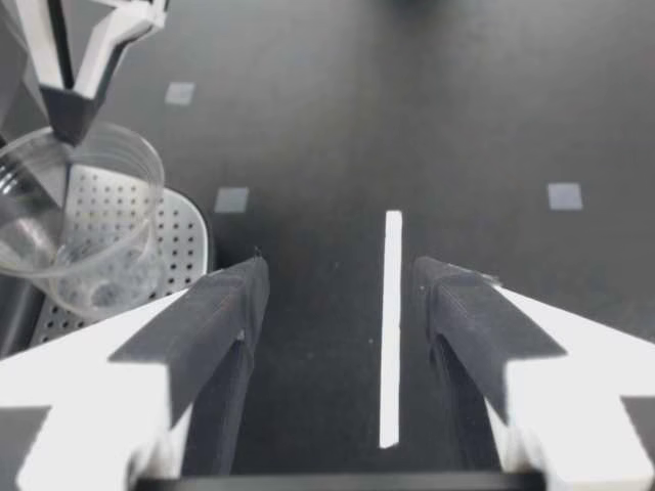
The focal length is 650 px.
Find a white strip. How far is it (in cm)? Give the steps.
Location: (390, 367)
Edges: (388, 447), (393, 211)
Span in pixels = √((393 - 388)² + (447 - 211)²) = 236 px
Actual span ≈ 14.5 cm
Distance from the camera = focal length × actual span / span in pixels = 650 × 14.5 / 236 = 39.9 cm
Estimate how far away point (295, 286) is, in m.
0.395
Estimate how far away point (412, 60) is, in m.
0.469
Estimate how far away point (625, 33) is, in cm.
46.2
